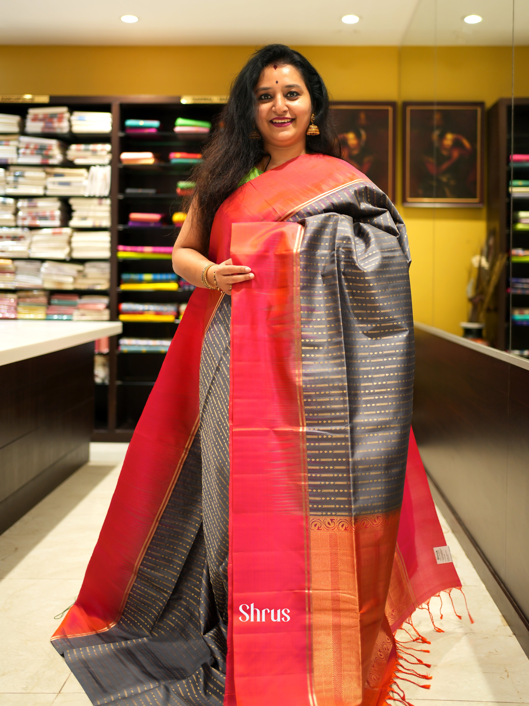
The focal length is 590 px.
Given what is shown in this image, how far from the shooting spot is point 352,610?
4.12 ft

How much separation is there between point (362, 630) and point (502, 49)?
1.89 metres

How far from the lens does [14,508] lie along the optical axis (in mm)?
2615

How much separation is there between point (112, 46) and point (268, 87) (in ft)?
11.8

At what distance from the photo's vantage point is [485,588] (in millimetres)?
2088

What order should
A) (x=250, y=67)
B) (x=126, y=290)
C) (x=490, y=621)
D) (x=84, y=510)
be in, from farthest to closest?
(x=126, y=290) → (x=84, y=510) → (x=490, y=621) → (x=250, y=67)

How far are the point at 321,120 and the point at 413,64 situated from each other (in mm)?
2784

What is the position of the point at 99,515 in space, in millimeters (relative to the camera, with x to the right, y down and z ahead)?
(-783, 773, 2789)

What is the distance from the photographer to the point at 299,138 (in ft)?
5.04

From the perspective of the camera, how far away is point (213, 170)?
5.01ft

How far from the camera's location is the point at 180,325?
165cm

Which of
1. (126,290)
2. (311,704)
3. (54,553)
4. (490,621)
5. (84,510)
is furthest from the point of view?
(126,290)

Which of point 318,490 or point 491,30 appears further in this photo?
point 491,30

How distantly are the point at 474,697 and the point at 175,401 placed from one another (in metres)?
1.09

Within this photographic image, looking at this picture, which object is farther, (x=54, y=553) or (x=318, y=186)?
(x=54, y=553)

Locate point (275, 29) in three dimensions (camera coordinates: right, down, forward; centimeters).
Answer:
(8, -227, 411)

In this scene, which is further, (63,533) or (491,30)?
(63,533)

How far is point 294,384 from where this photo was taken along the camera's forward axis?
131 centimetres

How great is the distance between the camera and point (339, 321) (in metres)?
1.32

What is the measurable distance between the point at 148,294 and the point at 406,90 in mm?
2416

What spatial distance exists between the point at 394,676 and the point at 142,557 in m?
0.74

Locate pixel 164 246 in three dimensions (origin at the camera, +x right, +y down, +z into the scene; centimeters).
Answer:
(-76, -80, 443)

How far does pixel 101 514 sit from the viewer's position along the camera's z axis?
2809mm
